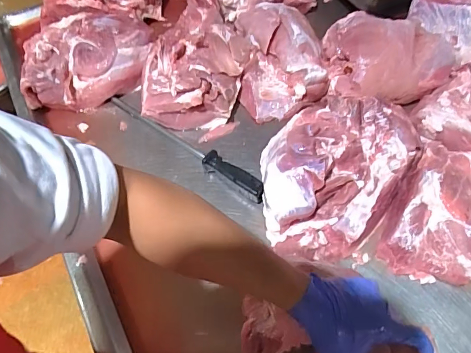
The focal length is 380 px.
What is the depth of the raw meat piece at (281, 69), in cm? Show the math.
Edge pixels: (280, 3), (280, 120)
Actual span ≈ 23.0 cm
Span in pixels = 120 − 3 = 117 px
Distance from the camera = focal length × actual span ÷ span in pixels = 380 × 23.0 ÷ 117 = 74.7 cm
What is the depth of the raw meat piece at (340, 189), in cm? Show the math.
Edge pixels: (340, 96), (340, 260)
Actual span ≈ 26.0 cm
Span in pixels = 260 − 96 = 164 px
Distance from the camera = focal length × actual span ÷ span in pixels = 380 × 26.0 ÷ 164 = 60.2 cm
